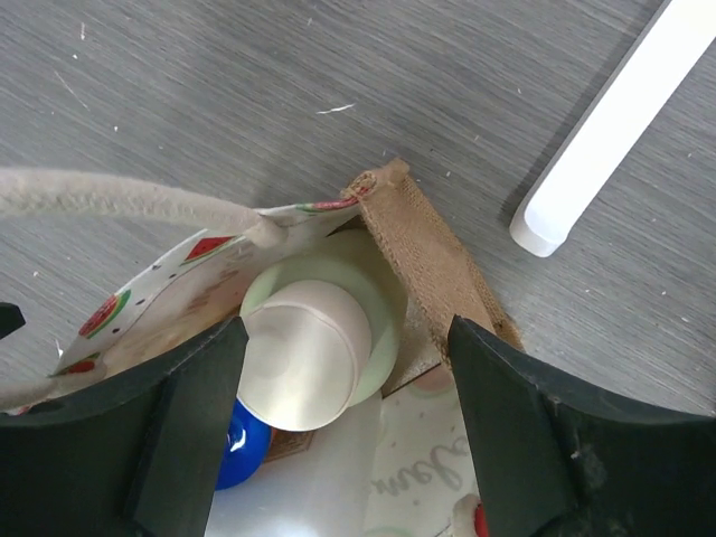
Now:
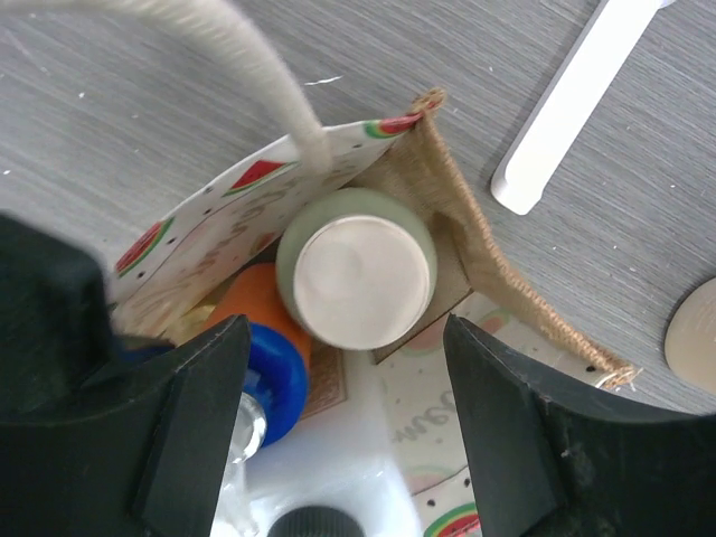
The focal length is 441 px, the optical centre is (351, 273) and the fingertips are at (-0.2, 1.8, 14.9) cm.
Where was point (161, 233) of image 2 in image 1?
[123, 300]
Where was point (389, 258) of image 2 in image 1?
[315, 347]
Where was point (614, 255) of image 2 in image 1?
[662, 302]
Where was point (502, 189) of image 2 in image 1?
[520, 229]
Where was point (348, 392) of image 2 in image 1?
[312, 441]
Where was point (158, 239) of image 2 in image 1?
[122, 305]
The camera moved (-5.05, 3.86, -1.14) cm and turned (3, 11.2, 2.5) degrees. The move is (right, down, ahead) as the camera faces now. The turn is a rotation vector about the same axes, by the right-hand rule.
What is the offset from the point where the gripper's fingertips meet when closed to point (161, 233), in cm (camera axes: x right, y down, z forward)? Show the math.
Match in image 1: (123, 300)
Lens distortion: small
Corrected for the turn = (123, 300) rotated by (-3, -11.2, -2.5) degrees = (0, 342)
Shift in x = 0 - 161 = -161 px
Pixels from centre = 0 - 351 = -351 px
Depth = (focal length * move right - pixels from centre * move ahead) / shift = (441 * (-5.05) - (-351) * (-1.14)) / (-161) = (-2227.05 - 400.14) / (-161) = -2627.19 / (-161) = 16.3 cm
Right of the camera = (x - centre x) * depth / focal length = (161 - 351) * 16.3 / 441 = -7.0 cm
Down from the camera = (y - centre y) * depth / focal length = (233 - 273) * 16.3 / 441 = -1.5 cm
From the fingertips = (right, down, depth) - fingertips = (-7.0, -1.5, 16.3) - (-0.2, 1.8, 14.9) = (-6.8, -3.3, 1.4) cm
Is that point where the fingertips would close? no
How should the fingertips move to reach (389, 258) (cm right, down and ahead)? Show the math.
Match in image 1: (315, 347)
Lens distortion: small
Corrected for the turn = (315, 347) rotated by (-3, -11.2, -2.5) degrees = (229, 378)
Shift in x = 229 - 389 = -160 px
Pixels from centre = 229 - 351 = -122 px
Depth = (focal length * move right - pixels from centre * move ahead) / shift = (441 * (-5.05) - (-122) * (-1.14)) / (-160) = (-2227.05 - 139.08) / (-160) = -2366.13 / (-160) = 14.8 cm
Right of the camera = (x - centre x) * depth / focal length = (389 - 351) * 14.8 / 441 = 1.3 cm
Down from the camera = (y - centre y) * depth / focal length = (258 - 273) * 14.8 / 441 = -0.5 cm
From the fingertips = (right, down, depth) - fingertips = (1.3, -0.5, 14.8) - (-0.2, 1.8, 14.9) = (1.5, -2.3, -0.1) cm
Is that point where the fingertips would close? no
